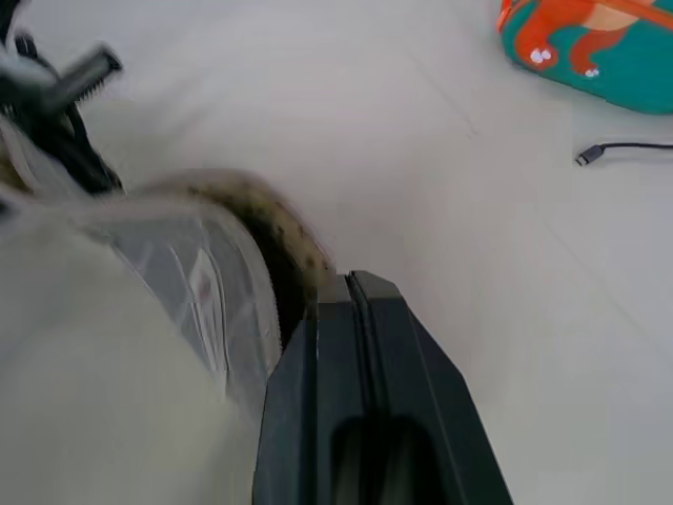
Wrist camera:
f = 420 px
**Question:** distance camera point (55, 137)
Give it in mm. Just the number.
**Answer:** 204

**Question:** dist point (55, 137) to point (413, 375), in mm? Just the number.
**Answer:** 219

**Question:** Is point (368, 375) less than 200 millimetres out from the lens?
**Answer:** yep

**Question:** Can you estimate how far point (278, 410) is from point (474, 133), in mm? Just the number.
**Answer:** 389

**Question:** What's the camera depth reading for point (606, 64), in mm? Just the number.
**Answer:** 425

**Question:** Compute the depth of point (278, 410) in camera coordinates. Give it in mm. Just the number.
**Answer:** 62

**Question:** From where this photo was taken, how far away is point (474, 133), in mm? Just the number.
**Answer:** 395

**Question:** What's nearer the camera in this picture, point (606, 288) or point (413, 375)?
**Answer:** point (413, 375)

